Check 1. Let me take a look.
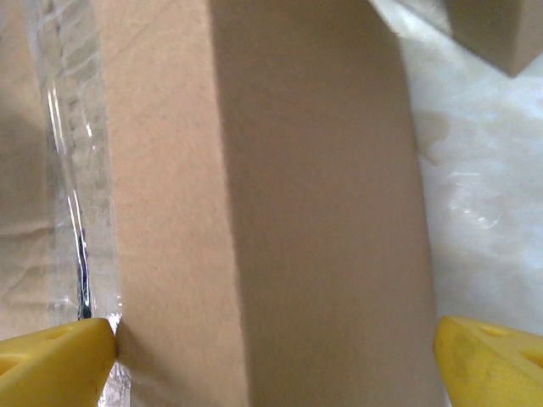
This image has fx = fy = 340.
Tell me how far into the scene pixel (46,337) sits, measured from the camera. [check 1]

Roughly 7.8 centimetres.

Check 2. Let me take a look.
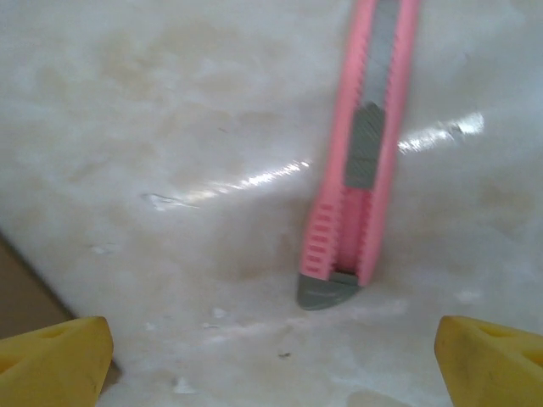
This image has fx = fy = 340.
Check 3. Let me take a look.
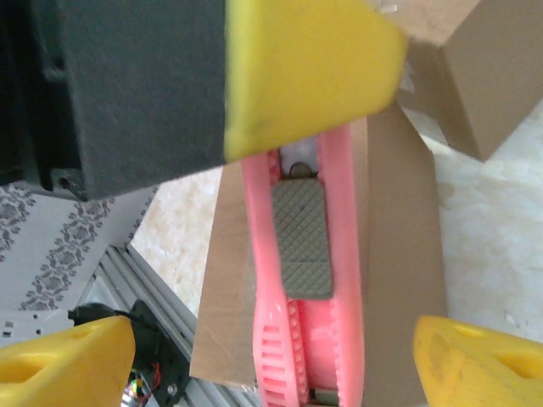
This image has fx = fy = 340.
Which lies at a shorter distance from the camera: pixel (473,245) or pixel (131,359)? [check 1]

Pixel (131,359).

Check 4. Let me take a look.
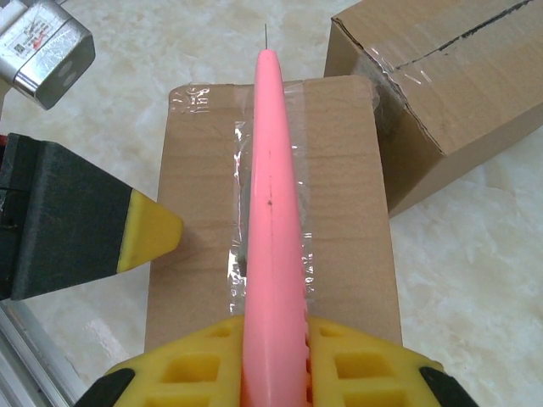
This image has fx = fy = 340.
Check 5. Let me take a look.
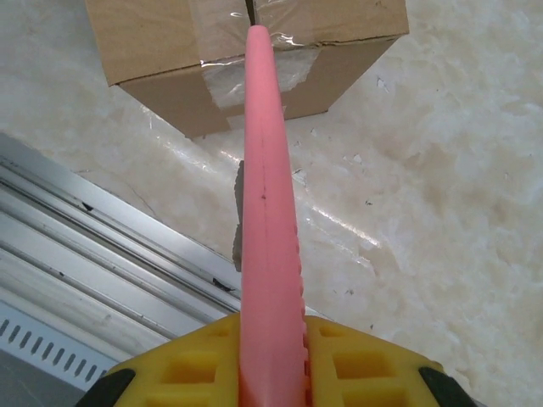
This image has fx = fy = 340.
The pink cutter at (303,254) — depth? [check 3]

Roughly 8.5 centimetres.

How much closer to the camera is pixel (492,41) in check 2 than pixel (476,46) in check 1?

2.7 centimetres.

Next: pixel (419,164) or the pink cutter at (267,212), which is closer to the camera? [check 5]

The pink cutter at (267,212).

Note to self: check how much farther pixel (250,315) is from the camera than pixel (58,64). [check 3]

Roughly 15.2 centimetres.

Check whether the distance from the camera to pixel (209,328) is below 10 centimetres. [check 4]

Yes.

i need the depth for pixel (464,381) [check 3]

Roughly 7.2 centimetres.

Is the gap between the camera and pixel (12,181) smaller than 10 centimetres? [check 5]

No.

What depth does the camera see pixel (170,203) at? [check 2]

Roughly 18.3 centimetres.

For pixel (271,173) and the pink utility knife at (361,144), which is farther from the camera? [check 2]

Pixel (271,173).

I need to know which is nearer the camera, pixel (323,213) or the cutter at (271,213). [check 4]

The cutter at (271,213).

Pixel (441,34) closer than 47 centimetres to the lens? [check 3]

Yes.

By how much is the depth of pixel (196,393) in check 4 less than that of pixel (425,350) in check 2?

10.7 centimetres.

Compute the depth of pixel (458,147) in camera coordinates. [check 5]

Roughly 32.0 centimetres.

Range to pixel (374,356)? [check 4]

Roughly 7.1 centimetres.

